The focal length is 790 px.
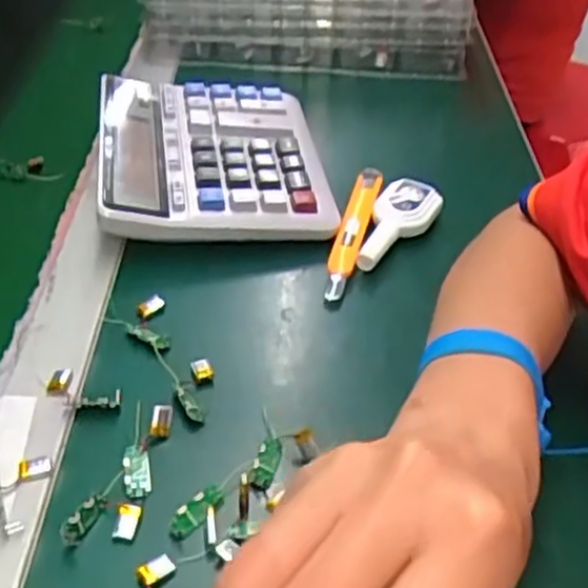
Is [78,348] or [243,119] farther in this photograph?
[243,119]

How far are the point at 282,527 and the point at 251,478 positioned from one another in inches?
7.22

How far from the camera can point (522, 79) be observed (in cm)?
105.1

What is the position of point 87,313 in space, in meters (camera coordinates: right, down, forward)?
(-0.119, 0.011, 0.459)

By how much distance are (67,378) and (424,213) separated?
9.74 inches

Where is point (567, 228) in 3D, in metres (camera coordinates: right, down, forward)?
(0.128, -0.031, 0.365)

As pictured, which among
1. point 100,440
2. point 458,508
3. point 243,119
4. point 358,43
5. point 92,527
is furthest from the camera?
point 358,43

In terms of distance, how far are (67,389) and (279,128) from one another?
0.848 feet

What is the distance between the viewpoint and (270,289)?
0.48 m

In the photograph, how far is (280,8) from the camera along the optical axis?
2.235 feet

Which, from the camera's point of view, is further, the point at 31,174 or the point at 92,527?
the point at 31,174

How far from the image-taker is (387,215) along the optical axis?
1.697 ft

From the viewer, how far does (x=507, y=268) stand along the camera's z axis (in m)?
0.39

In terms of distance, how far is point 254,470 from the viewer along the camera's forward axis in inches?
14.87

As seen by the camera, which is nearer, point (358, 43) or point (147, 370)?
point (147, 370)

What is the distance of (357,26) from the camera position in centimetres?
68.5

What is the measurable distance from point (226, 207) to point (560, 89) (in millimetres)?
794

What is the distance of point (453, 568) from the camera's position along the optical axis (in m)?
0.18

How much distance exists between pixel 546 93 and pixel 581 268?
0.82m

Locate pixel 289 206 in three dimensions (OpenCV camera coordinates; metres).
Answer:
(-0.003, -0.057, 0.507)

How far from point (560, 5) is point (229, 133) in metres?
0.64

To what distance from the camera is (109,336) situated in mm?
447

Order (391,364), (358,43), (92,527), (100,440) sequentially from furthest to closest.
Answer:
(358,43) → (391,364) → (100,440) → (92,527)
